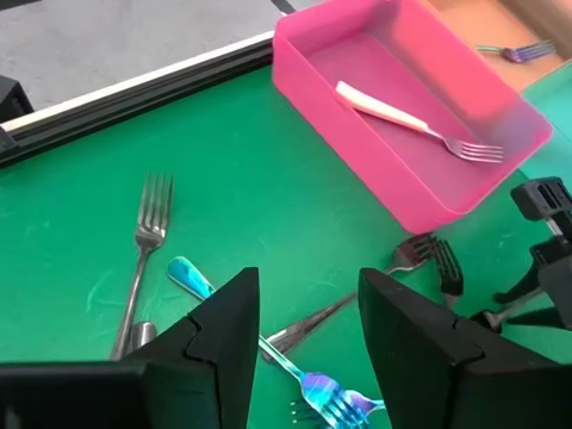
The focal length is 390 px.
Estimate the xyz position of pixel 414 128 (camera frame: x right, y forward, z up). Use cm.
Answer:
(14.3, 43.7, 9.7)

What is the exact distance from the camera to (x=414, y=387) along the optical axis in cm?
7.4

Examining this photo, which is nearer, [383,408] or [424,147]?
[383,408]

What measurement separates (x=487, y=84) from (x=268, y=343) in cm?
36.3

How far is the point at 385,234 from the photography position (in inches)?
14.87

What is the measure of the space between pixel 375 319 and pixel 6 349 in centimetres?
28.6

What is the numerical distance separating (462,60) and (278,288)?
0.332 meters

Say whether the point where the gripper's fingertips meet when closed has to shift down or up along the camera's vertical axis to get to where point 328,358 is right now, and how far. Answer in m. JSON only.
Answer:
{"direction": "down", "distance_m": 0.096}

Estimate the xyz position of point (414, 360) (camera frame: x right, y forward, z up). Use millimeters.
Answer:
(24, 73, -28)

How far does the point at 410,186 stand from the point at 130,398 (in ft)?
1.088

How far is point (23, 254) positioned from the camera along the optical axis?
0.293m

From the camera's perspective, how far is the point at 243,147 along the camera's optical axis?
1.256 ft

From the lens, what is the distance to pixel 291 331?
1.028 feet

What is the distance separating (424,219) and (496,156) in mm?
163

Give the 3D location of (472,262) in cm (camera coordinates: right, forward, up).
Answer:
(18.6, 38.8, -4.8)

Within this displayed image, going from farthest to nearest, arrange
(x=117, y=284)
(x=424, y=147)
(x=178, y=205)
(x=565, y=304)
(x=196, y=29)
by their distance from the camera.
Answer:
1. (x=196, y=29)
2. (x=424, y=147)
3. (x=178, y=205)
4. (x=117, y=284)
5. (x=565, y=304)

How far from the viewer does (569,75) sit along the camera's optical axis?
21.29 inches

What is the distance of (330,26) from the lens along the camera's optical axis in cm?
43.6

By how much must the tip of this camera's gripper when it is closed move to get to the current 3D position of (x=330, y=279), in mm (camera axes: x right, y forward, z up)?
(33, 234, -37)

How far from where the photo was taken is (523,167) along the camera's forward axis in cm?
45.4

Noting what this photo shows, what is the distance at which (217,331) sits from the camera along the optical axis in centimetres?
6.8

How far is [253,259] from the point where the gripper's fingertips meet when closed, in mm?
229

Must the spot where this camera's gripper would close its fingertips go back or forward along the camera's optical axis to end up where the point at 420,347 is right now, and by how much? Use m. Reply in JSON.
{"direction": "back", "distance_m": 0.039}

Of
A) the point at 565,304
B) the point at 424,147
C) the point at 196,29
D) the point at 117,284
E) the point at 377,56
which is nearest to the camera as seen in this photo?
the point at 565,304

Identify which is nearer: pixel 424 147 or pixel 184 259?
pixel 184 259

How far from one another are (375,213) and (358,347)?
131 millimetres

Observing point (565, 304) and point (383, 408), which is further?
point (383, 408)
